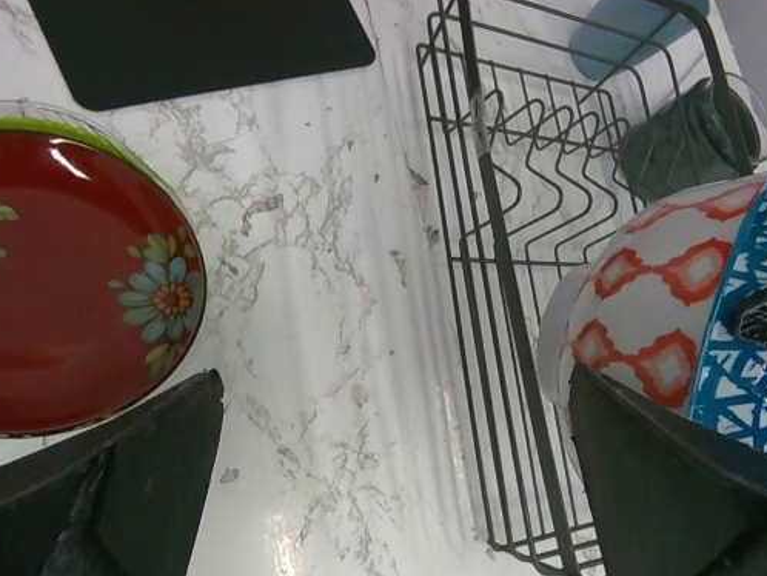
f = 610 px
### If the dish rack at column 525, row 133 gets towed away from the middle of the image, which side goes last, right or left?
left

### On which side should I place a label so it sits over the red plate at column 53, row 274, left or right?
left

